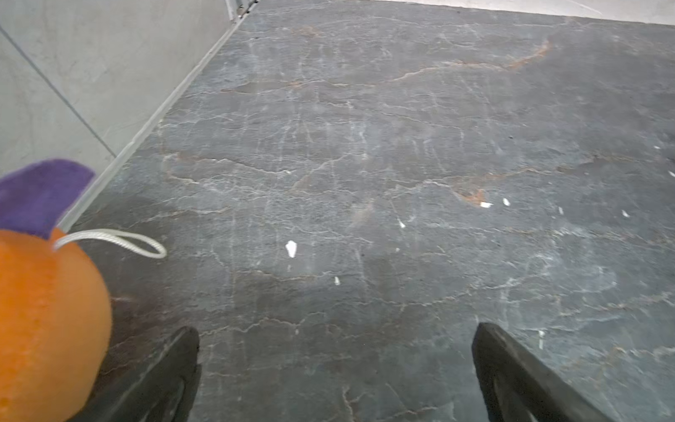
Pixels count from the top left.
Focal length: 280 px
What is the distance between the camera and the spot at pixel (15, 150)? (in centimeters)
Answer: I'd estimate 19.7 cm.
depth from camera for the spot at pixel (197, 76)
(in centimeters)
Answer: 27.7 cm.
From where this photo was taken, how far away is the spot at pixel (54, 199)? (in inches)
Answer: I'd estimate 4.1 in.
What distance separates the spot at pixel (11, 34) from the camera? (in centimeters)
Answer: Roughly 18.6 cm.
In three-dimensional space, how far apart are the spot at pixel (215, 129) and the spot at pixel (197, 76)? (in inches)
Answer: Estimated: 3.5 in.
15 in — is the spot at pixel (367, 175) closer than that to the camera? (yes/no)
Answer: Yes.
